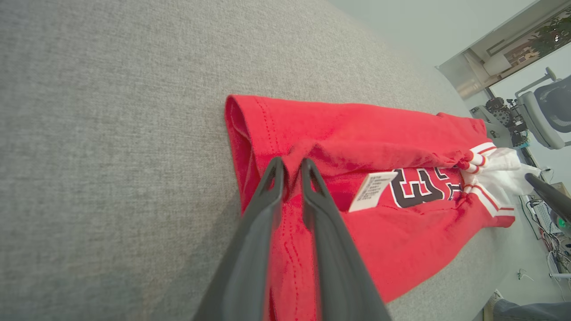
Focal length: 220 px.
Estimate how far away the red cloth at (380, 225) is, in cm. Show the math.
Real size ≈ 14.5 cm
Endpoints: (351, 104), (397, 296)
Size in pixels = √((397 - 351)² + (296 - 104)²) = 197 px
Depth = focal length · real size / size in pixels = 220 · 14.5 / 197 = 16.2 cm
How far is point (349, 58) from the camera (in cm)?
25.1
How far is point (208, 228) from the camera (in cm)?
10.6
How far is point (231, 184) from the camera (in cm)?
11.9
